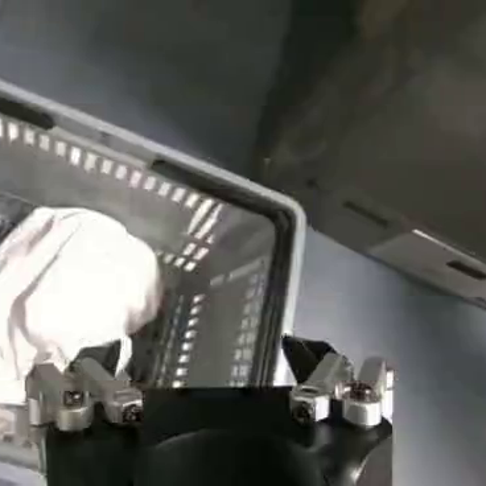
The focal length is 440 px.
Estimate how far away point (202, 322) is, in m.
0.585
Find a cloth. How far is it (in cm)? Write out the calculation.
Position in the image: (61, 291)
Edges: (1, 403), (111, 218)
Size in the image = √((111 − 1)² + (403 − 218)²) = 215 px
Physical size ≈ 26.3 cm
Depth = focal length × physical size ÷ size in the image = 440 × 26.3 ÷ 215 = 53.8 cm
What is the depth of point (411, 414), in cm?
72.6
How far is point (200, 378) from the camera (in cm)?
53.1
